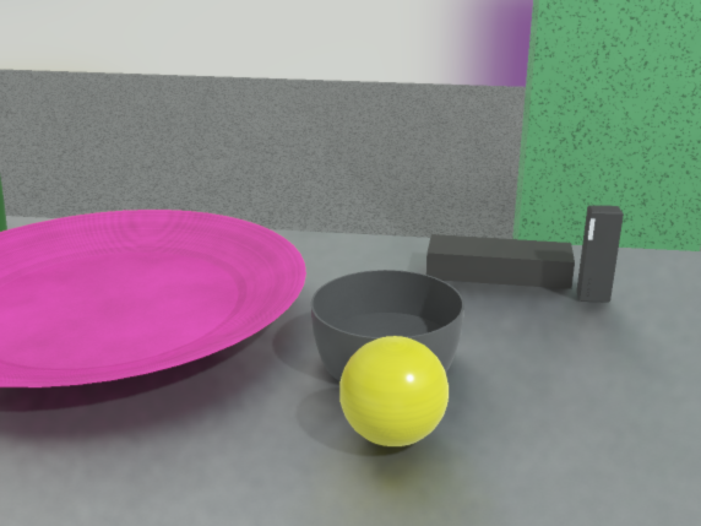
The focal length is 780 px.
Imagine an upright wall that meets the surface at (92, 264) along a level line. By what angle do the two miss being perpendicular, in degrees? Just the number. 0
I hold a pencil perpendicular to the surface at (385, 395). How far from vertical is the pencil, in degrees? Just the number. 62
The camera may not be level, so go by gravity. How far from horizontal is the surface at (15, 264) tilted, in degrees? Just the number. 22
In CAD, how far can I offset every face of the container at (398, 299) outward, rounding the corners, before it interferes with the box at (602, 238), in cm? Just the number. 8.6
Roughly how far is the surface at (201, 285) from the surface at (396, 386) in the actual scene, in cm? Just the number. 18.3
